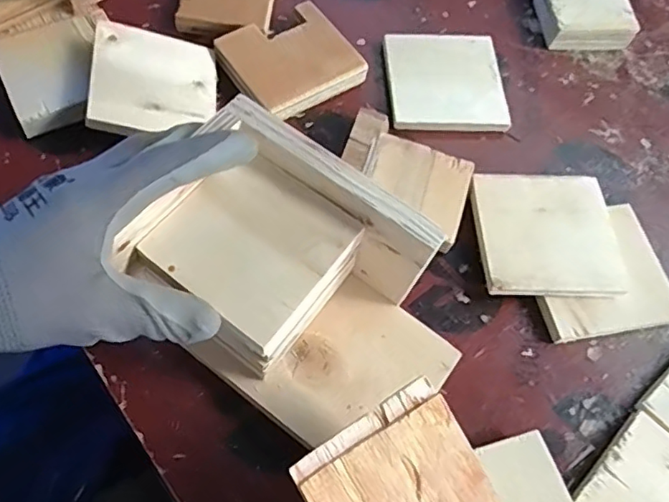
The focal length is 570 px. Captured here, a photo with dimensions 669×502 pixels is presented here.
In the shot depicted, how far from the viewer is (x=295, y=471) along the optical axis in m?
0.249

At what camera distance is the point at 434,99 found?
454 millimetres

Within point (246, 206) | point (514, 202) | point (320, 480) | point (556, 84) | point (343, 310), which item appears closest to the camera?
point (320, 480)

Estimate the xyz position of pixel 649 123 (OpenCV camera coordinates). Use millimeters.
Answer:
(246, -100, 482)

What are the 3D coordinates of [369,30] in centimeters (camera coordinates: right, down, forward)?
(2.8, -18.5, 49.0)

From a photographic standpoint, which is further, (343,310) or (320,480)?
(343,310)

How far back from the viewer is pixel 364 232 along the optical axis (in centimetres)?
32.3

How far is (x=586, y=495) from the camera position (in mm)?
342

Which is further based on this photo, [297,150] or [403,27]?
[403,27]

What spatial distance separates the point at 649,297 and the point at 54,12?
47.2cm

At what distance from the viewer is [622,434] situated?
1.187 ft

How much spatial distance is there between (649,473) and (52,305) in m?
0.344

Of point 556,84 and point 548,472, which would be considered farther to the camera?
point 556,84

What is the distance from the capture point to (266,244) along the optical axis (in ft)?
1.005

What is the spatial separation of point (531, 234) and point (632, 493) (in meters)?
0.166

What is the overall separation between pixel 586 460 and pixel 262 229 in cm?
24.0

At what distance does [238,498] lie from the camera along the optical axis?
0.321 meters

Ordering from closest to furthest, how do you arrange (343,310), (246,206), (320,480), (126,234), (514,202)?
1. (320,480)
2. (126,234)
3. (246,206)
4. (343,310)
5. (514,202)

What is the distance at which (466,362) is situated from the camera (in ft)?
1.225

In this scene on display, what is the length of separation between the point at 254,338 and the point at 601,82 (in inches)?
14.98

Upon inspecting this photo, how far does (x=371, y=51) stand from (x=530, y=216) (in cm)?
18.8

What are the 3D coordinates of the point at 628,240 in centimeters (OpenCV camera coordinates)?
(19.7, -0.7, 41.1)

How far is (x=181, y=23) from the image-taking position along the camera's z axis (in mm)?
457
